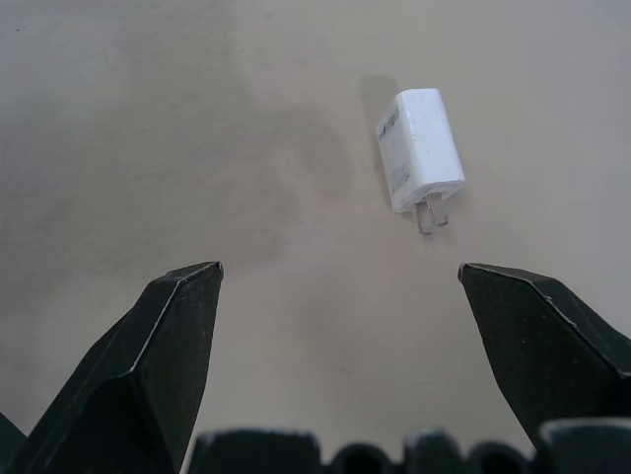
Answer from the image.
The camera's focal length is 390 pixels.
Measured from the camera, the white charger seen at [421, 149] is 16.4 cm away.
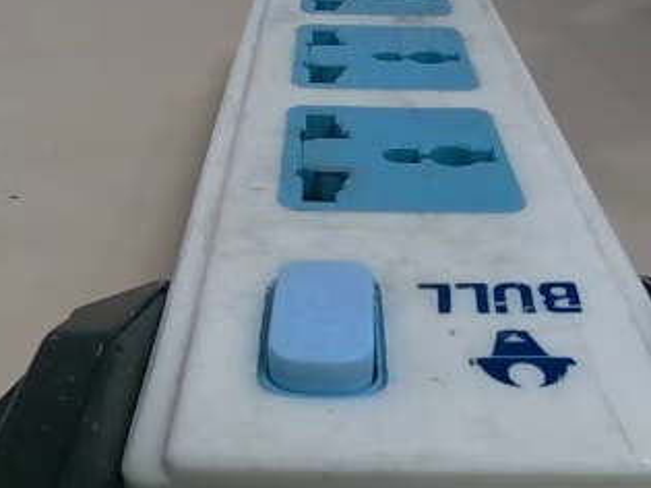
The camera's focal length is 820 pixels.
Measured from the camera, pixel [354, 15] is 18.0 cm away.
